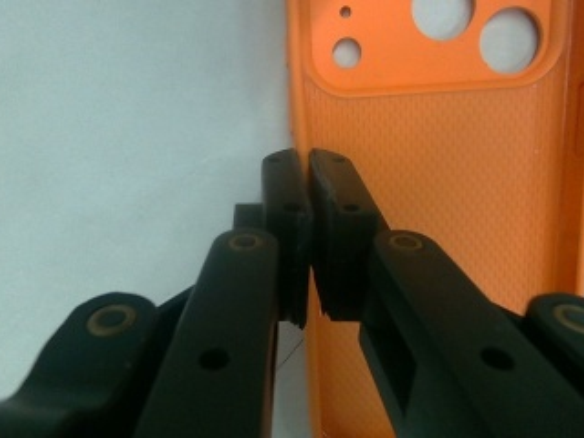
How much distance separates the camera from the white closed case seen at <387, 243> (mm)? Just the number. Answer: not in view
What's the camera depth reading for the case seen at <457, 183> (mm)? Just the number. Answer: 104
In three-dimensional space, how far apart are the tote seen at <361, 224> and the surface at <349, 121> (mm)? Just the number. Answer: no tote in this image
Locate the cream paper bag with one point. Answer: cream paper bag not visible
